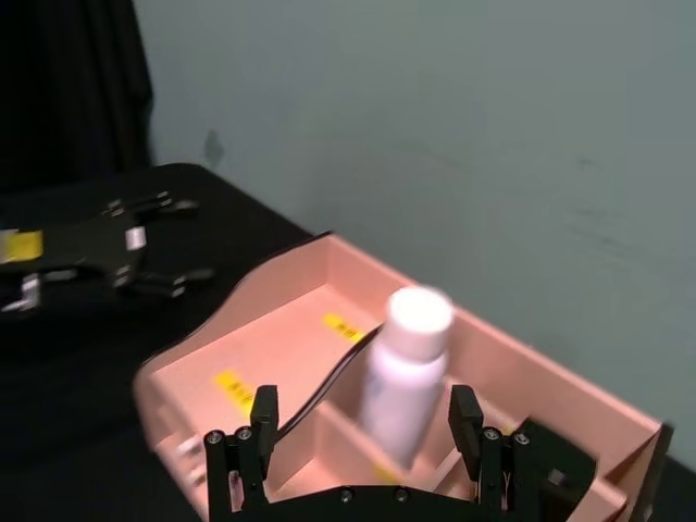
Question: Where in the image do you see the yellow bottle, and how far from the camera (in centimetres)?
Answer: I can't see the yellow bottle here.

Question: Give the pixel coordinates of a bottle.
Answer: column 408, row 369

